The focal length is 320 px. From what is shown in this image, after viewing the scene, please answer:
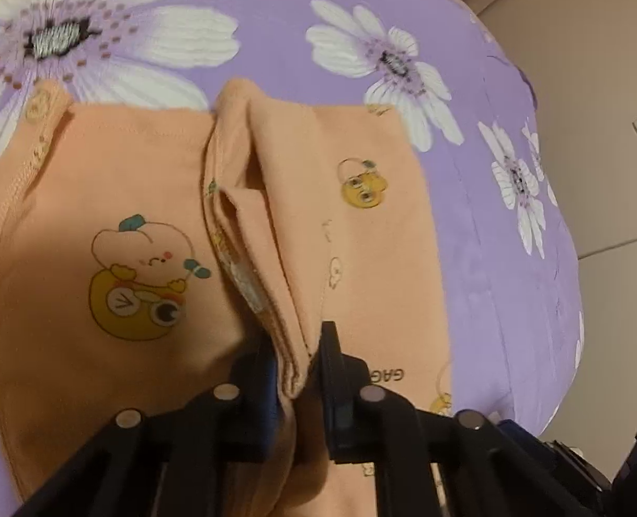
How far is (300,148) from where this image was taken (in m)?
0.130

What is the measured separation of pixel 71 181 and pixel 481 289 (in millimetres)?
300

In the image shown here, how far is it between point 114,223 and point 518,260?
0.404 m

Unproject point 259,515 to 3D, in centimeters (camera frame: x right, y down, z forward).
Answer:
(-2.0, 9.2, 8.7)

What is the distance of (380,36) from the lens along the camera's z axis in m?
0.331

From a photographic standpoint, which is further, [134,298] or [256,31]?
[256,31]

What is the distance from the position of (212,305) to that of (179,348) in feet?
0.063

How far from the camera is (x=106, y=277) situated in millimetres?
91

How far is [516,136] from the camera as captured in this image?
55.9 centimetres

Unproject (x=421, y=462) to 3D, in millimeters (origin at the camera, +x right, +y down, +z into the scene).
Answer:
(22, 42, 54)

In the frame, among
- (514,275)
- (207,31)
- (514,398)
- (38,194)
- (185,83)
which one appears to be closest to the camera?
(38,194)

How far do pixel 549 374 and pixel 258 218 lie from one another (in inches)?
17.46

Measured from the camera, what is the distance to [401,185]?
0.521 feet

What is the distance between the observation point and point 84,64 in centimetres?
11.6

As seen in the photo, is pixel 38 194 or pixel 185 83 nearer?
pixel 38 194

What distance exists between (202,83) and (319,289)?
13.9 centimetres

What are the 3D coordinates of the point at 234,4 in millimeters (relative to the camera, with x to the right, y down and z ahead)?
(-68, -213, 200)

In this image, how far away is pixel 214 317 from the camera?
10.7cm

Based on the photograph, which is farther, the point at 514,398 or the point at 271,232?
the point at 514,398

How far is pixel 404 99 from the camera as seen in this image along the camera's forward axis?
11.61 inches

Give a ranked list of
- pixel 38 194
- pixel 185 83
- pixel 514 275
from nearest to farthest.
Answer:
pixel 38 194, pixel 185 83, pixel 514 275

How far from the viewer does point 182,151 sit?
4.82 inches

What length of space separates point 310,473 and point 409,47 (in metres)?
0.483
